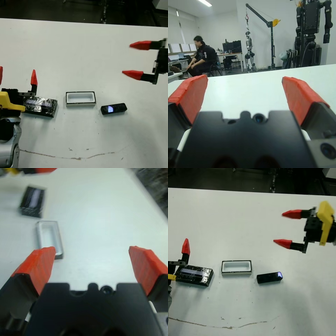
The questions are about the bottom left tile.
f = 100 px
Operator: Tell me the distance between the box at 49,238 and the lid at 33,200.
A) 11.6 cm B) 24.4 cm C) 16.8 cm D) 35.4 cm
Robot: A
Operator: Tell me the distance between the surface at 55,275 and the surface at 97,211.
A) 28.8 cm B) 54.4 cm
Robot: A
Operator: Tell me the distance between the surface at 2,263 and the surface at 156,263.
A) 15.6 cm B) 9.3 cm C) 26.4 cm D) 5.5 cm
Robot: C
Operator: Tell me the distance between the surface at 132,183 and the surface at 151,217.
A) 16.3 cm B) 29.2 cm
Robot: B
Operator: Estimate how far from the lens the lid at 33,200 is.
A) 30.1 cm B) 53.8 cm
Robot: A
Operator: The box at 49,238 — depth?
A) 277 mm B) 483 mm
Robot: A
